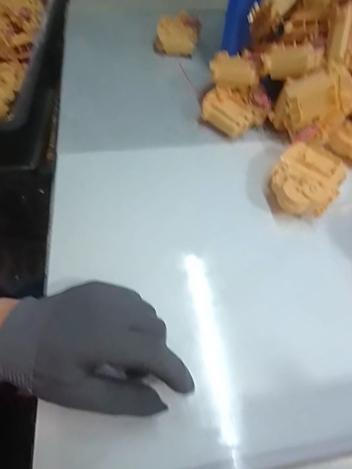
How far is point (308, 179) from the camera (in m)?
0.308
